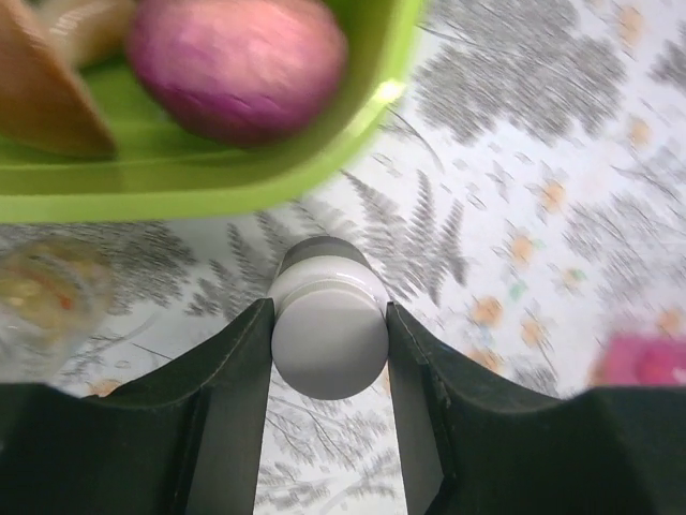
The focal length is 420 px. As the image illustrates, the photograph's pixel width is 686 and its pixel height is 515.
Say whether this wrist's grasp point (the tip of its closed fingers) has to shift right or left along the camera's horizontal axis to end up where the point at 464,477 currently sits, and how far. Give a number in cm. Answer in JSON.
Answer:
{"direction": "right", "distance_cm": 2.1}

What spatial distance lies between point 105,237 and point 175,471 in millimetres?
173

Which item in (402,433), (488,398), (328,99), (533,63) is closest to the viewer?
(488,398)

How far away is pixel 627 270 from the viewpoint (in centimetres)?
26.5

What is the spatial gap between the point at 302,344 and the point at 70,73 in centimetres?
10.8

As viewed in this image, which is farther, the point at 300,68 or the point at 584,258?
the point at 584,258

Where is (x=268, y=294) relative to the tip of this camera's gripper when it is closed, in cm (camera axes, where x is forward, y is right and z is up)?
(0.1, -2.2, 0.6)

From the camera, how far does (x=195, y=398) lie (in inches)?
2.63

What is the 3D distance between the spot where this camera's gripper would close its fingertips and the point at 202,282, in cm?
9.6

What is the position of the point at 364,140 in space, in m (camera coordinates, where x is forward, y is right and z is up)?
(0.134, 0.010, 0.039)

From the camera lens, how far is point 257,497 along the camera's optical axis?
0.260 meters

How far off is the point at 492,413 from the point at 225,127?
121 millimetres

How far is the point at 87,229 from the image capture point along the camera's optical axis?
0.659 ft

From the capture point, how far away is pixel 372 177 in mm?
219

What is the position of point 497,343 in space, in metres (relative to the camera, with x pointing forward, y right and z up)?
(0.262, 0.102, -0.051)

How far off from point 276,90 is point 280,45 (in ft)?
0.042

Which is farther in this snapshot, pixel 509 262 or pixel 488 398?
pixel 509 262

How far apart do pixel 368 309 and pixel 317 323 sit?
0.055 feet

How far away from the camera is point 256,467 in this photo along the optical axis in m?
0.117

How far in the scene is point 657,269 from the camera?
0.269m

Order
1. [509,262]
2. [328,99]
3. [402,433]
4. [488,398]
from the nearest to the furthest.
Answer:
[488,398] → [402,433] → [328,99] → [509,262]

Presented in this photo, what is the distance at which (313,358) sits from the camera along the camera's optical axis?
136mm

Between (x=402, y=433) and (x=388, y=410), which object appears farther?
(x=388, y=410)

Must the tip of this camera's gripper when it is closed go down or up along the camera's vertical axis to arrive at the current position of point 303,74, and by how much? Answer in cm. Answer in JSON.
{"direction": "up", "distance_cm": 7.7}

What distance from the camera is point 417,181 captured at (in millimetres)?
224

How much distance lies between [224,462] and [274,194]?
0.262ft

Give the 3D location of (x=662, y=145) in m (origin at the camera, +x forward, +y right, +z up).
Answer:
(0.245, 0.194, 0.068)
